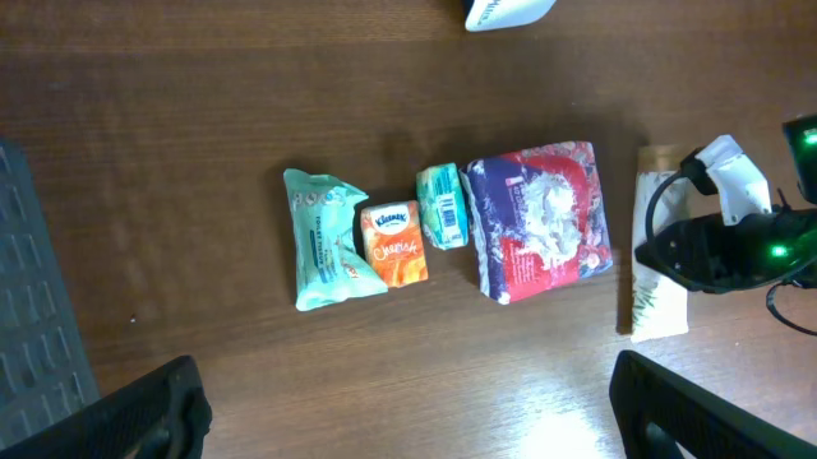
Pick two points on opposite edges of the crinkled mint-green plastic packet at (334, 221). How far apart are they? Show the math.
Actual span ≈ 11.1 cm
Edge pixels: (330, 176), (342, 300)
Apparent span = √((342 - 330)² + (300 - 176)²) = 125 px
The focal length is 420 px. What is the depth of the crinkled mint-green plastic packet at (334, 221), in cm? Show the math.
Distance = focal length · actual span / apparent span = 420 · 11.1 / 125 = 37.3 cm
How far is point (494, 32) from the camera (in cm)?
42.4
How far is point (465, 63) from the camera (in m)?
0.419
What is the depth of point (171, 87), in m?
0.363
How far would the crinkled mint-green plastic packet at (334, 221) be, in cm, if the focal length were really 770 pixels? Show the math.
Distance = focal length · actual span / apparent span = 770 · 11.1 / 125 = 68.4 cm
